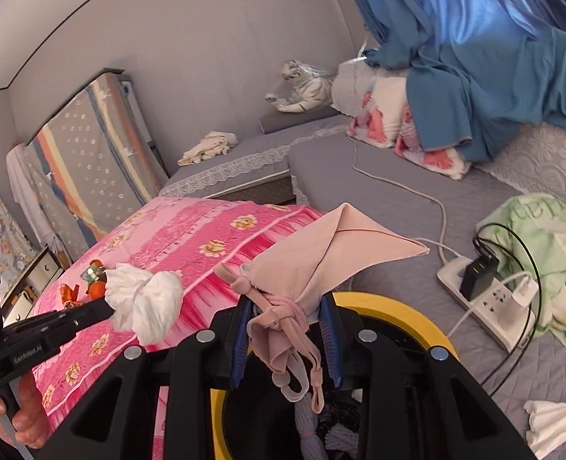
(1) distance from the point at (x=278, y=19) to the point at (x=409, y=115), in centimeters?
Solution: Somewhere around 192.9 cm.
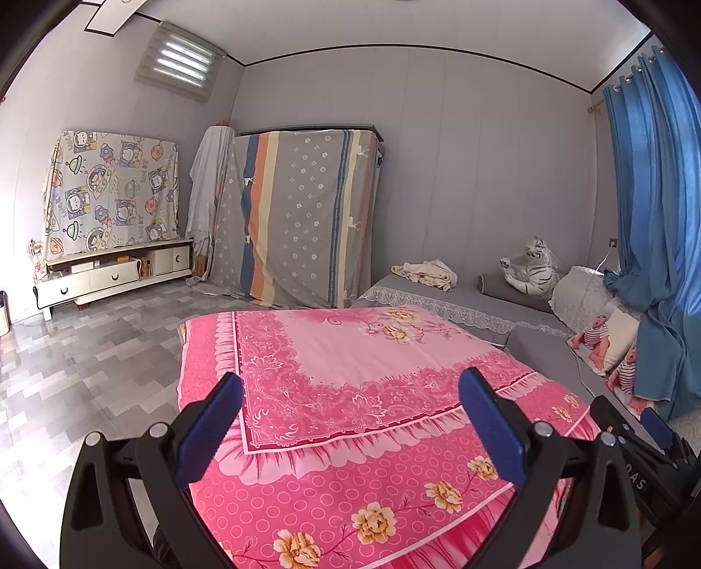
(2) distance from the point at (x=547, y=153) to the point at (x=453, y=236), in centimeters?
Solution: Somewhere around 137.7 cm.
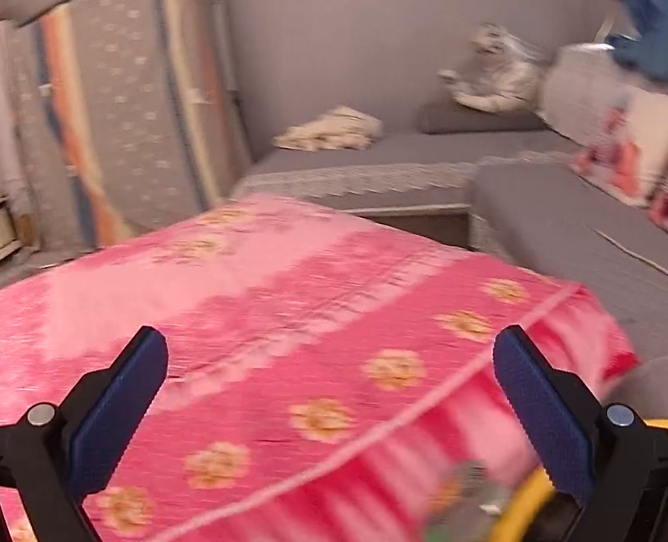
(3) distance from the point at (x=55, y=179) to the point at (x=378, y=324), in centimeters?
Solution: Somewhere around 266.7 cm.
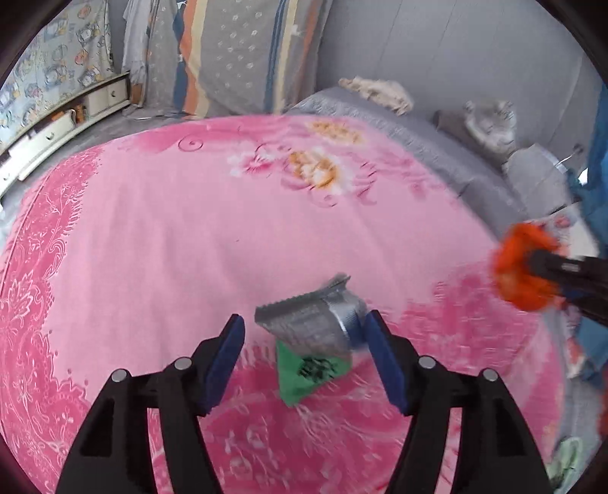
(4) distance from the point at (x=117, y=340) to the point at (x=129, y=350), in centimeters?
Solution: Somewhere around 1.2 cm.
